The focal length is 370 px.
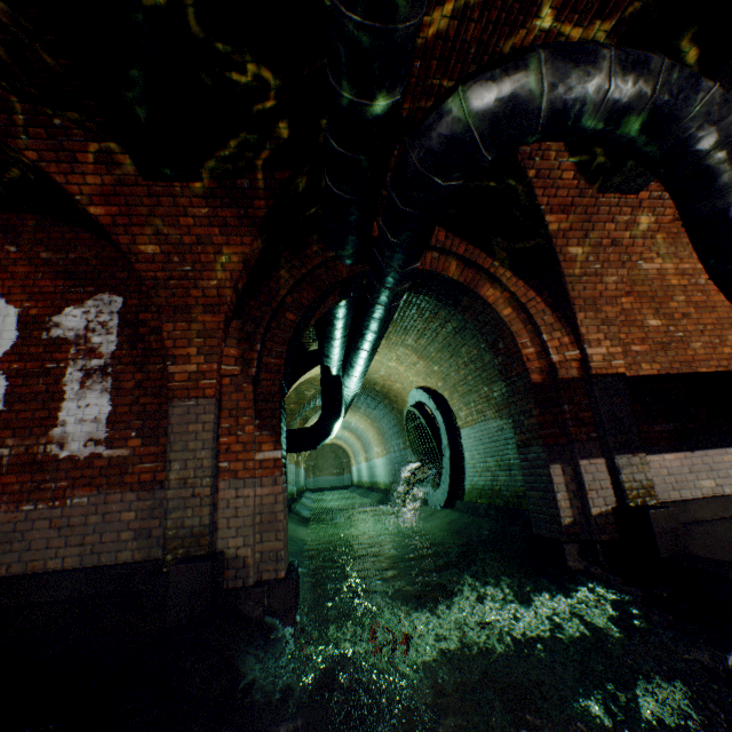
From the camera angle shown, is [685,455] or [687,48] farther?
[685,455]

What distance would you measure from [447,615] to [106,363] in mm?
4667

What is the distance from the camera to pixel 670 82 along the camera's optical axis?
259cm

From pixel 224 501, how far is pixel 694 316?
6821 mm

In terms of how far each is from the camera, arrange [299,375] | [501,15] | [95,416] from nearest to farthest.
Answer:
1. [501,15]
2. [95,416]
3. [299,375]

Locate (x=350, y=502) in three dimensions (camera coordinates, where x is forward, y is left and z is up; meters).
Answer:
(21.36, 0.90, -7.98)

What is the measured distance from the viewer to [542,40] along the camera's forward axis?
3.12m

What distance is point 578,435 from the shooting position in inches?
176

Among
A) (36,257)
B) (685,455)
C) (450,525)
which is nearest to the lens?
(36,257)

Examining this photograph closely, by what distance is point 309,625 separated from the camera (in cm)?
356

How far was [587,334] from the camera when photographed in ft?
15.5

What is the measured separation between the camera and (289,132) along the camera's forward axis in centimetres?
354

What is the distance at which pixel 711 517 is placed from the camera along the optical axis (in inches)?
173

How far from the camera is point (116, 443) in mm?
3891

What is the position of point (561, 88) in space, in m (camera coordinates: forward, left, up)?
(2.53, -1.35, 1.92)

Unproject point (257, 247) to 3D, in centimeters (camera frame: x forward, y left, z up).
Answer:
(421, 124, 136)

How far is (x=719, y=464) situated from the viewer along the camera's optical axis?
15.5ft

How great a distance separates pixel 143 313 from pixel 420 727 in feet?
15.3

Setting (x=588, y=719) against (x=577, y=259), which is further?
(x=577, y=259)

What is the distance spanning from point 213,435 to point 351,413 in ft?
53.0

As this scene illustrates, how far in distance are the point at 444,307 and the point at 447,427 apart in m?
3.44

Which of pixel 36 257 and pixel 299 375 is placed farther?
pixel 299 375

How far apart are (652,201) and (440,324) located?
382 cm
